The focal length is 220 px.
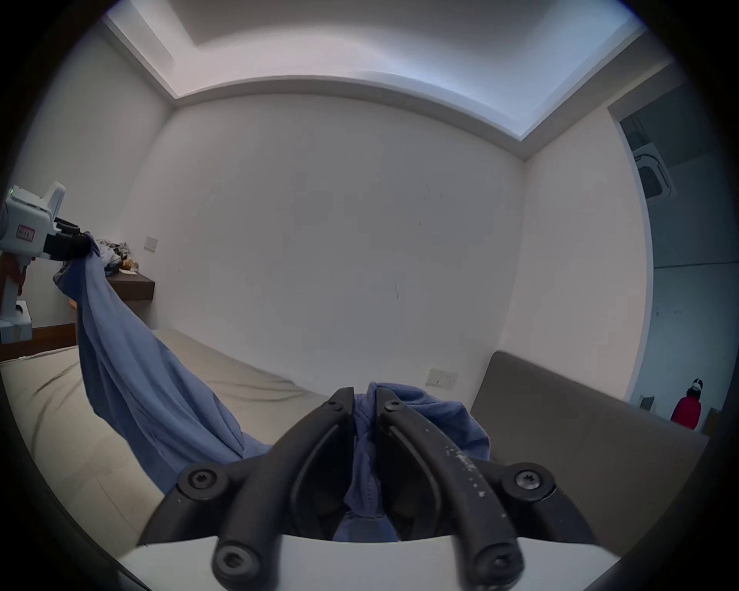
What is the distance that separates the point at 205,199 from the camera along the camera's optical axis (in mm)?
1069

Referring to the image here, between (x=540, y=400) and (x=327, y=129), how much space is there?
1.80 metres

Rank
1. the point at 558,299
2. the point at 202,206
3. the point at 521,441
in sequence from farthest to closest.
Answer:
the point at 202,206
the point at 558,299
the point at 521,441

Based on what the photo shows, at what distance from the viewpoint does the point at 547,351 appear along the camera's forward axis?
29.38 inches

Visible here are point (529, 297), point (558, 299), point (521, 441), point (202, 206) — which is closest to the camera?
point (521, 441)

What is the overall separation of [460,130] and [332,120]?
2.823ft

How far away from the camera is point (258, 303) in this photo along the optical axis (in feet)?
3.58

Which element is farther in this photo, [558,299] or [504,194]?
[504,194]

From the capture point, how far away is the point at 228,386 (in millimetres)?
818

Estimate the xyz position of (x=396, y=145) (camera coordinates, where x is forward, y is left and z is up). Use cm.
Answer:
(111.0, -16.2, 91.1)

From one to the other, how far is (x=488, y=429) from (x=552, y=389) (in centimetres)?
43.4

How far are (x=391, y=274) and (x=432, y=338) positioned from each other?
402 millimetres

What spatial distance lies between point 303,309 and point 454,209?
1.00 m

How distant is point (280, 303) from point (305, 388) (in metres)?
0.48

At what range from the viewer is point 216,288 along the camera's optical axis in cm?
108.0

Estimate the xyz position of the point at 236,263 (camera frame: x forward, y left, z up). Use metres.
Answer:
(1.083, 0.754, 0.187)

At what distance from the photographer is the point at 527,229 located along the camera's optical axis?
1.09 metres

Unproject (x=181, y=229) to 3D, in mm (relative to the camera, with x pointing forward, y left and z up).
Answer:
(1065, 1261, 446)

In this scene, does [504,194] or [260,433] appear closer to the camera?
[260,433]

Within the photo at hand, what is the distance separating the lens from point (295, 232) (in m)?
1.09

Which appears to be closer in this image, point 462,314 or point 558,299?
point 558,299

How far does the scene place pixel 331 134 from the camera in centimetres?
109.6

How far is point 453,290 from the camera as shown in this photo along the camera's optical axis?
1123mm
